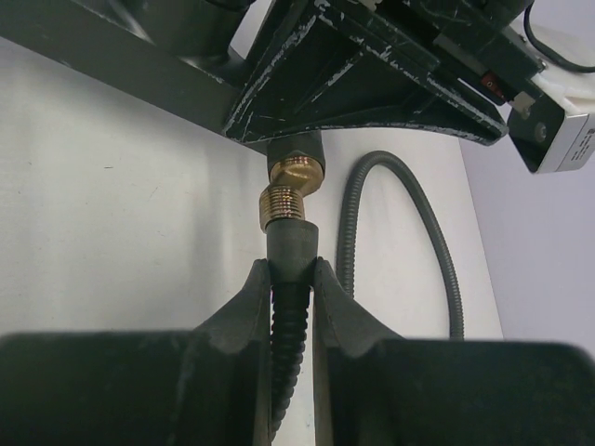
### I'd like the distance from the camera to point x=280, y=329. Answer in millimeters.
~130 mm

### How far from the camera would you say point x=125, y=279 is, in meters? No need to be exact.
~0.17 m

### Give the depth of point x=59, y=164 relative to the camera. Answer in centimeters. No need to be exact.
~16 cm

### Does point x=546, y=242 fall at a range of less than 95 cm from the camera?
yes

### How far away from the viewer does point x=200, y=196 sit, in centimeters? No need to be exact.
~21 cm

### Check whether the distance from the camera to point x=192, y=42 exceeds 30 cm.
no

